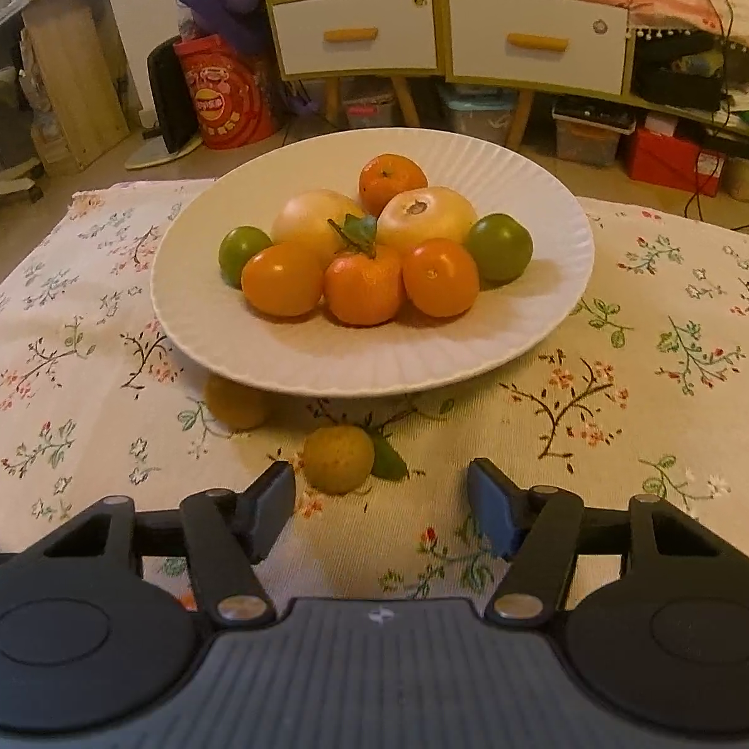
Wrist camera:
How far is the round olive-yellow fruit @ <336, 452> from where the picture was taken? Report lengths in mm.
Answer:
160 mm.
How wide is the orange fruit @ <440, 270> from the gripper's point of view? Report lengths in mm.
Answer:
30 mm.
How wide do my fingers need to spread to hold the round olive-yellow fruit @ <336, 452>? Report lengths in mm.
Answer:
26 mm.
